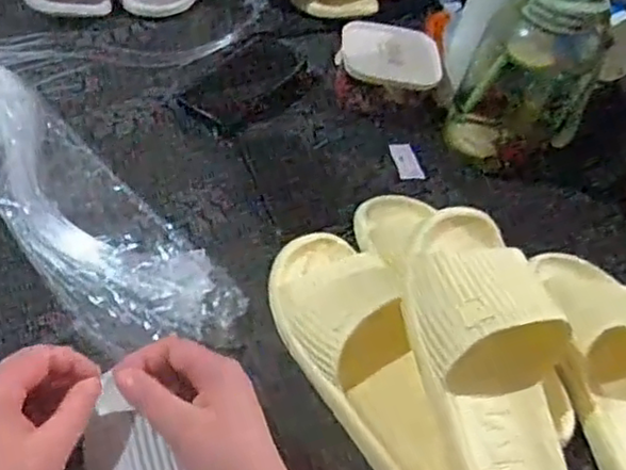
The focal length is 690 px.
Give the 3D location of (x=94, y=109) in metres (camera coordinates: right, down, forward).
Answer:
(-0.238, -0.137, 0.722)

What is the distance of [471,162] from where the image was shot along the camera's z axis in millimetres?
800

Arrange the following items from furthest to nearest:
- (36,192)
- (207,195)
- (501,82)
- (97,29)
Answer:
(97,29) → (501,82) → (207,195) → (36,192)

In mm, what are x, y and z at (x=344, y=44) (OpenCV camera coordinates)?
(34, -221, 810)

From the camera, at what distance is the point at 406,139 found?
80.3 centimetres

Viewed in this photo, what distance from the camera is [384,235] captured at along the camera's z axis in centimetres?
66.2

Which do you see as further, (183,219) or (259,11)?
(259,11)

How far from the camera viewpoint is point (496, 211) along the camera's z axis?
0.809m

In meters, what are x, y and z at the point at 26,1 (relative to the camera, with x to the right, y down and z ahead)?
(-0.362, -0.296, 0.818)

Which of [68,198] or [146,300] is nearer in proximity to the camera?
[146,300]

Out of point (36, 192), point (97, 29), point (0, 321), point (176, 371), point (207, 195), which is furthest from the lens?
point (97, 29)

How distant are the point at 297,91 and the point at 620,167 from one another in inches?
13.52

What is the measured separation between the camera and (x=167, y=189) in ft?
2.208

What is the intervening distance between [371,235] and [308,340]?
0.470 ft

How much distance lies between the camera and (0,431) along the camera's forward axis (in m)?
0.381

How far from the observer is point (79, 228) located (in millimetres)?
598

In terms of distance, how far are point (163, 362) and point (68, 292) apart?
0.480 feet

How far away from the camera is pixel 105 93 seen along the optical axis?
745 millimetres

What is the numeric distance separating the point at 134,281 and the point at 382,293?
204 millimetres

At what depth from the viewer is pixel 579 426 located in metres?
0.586

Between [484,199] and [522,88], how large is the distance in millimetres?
126

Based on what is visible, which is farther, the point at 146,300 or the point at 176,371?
the point at 146,300

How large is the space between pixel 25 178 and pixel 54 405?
0.287m
